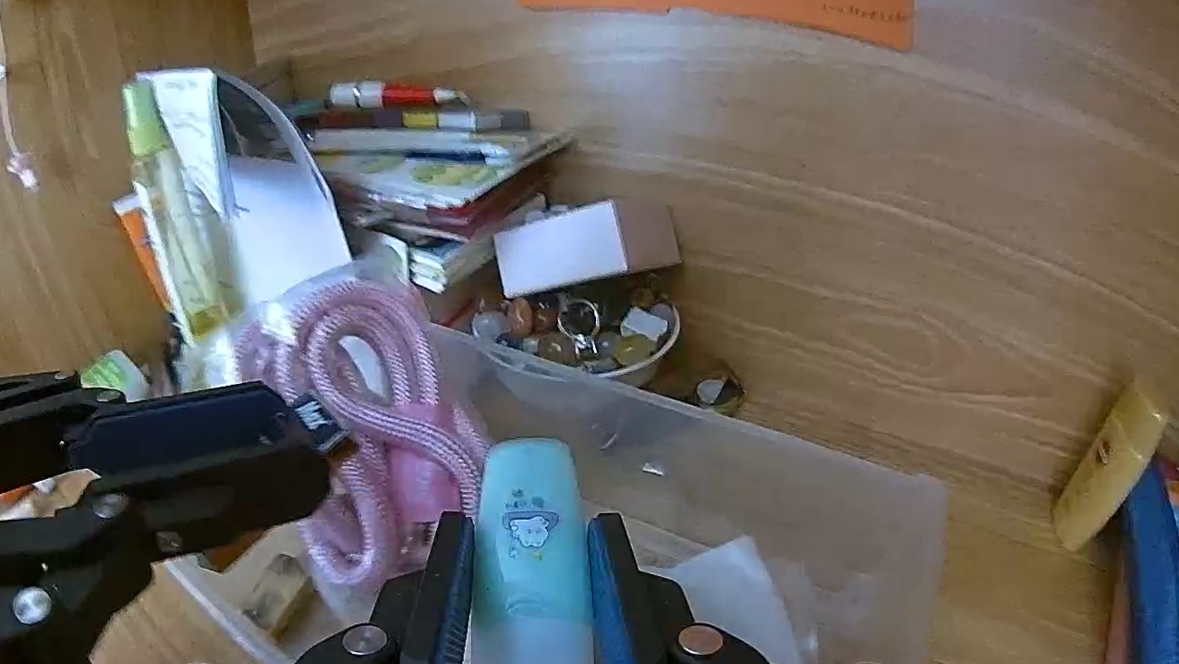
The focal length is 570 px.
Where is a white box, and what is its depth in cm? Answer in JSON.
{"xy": [608, 238], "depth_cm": 25.0}
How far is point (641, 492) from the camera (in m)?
0.24
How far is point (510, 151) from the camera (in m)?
0.26
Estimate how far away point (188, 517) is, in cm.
9.2
